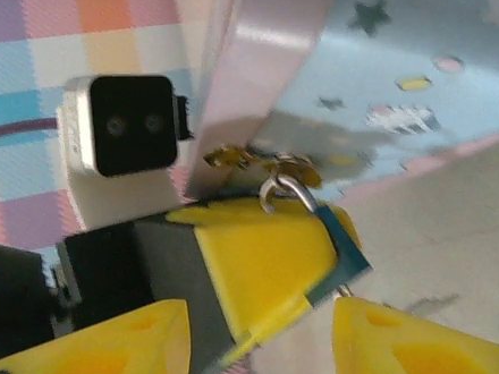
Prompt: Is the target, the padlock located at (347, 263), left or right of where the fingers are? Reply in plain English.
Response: Aligning the TCP with the padlock located at (347, 263) requires a shift to the right.

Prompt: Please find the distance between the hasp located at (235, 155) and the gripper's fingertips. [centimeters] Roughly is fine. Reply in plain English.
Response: The Euclidean distance from the gripper fingertips to the hasp located at (235, 155) is 6 cm.

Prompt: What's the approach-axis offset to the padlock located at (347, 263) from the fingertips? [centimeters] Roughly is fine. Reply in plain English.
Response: Along where the gripper points, the separation between its tips and the padlock located at (347, 263) is 3 cm.

